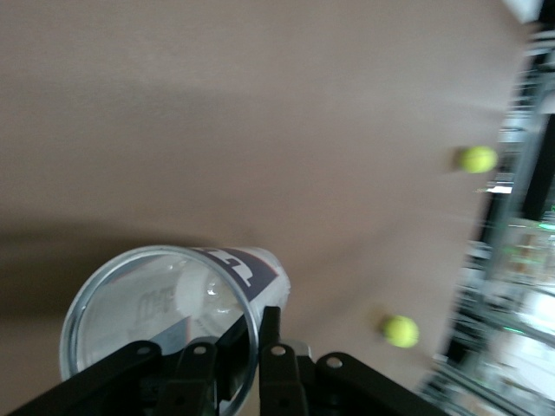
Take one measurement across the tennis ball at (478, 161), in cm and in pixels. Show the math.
Real size ≈ 6.4 cm
Edges: (478, 146), (478, 172)
Size in pixels = 172 − 146 = 26 px
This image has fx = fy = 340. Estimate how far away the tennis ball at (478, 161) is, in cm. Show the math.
Distance = focal length × real size / size in pixels = 340 × 6.4 / 26 = 83.7 cm
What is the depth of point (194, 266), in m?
0.224
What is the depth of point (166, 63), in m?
0.262
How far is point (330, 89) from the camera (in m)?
0.410
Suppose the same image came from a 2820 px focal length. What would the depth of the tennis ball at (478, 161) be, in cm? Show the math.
Distance = focal length × real size / size in pixels = 2820 × 6.4 / 26 = 694.2 cm
